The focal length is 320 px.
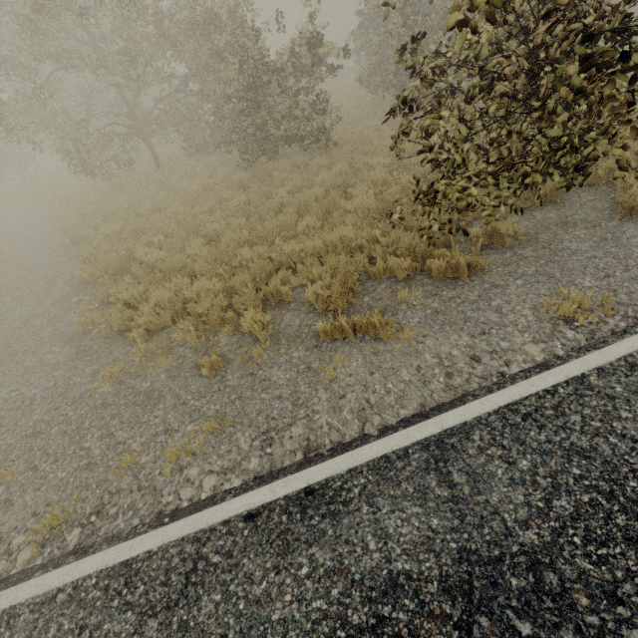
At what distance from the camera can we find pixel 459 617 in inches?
83.2

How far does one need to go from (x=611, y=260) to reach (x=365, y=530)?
5.00 m

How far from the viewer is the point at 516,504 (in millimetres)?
2514

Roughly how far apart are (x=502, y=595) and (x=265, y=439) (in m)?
2.46

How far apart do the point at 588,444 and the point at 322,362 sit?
2.84 m

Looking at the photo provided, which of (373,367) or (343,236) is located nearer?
(373,367)

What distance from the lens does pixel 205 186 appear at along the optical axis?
1187cm

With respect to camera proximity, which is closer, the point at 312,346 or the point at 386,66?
the point at 312,346

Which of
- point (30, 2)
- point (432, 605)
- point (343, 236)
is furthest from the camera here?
point (30, 2)

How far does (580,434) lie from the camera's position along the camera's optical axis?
2803mm

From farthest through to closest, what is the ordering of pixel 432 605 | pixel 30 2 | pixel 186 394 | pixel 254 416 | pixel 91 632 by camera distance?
1. pixel 30 2
2. pixel 186 394
3. pixel 254 416
4. pixel 91 632
5. pixel 432 605

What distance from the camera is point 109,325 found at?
678cm

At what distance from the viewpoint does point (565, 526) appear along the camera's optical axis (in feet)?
7.68

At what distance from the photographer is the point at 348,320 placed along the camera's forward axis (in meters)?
4.48

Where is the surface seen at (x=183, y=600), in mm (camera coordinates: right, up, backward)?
(-1083, -2257, -2557)

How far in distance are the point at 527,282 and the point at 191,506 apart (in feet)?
16.9

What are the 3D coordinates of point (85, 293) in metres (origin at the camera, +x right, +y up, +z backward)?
(-6.07, 0.66, -8.28)

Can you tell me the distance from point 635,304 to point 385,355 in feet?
10.1

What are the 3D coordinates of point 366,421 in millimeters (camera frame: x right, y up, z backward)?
(525, -1133, -3537)

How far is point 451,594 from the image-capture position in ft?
7.24

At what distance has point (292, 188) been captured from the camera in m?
9.72

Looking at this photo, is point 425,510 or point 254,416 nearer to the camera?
point 425,510

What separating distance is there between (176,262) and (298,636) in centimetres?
662
